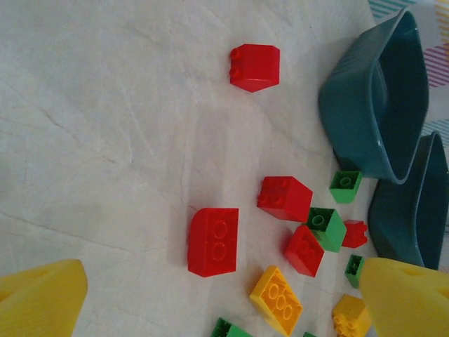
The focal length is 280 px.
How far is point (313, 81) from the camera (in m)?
0.33
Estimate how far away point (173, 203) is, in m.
0.20
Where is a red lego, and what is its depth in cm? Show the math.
Position in the image: (255, 62)
Edges: (231, 67), (278, 69)
Size in pixels = √((278 − 231)² + (69 − 67)²) = 47 px
Actual size ≈ 4.0 cm
Depth = focal length × actual size / size in pixels = 280 × 4.0 / 47 = 23.8 cm
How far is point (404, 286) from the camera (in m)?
0.07
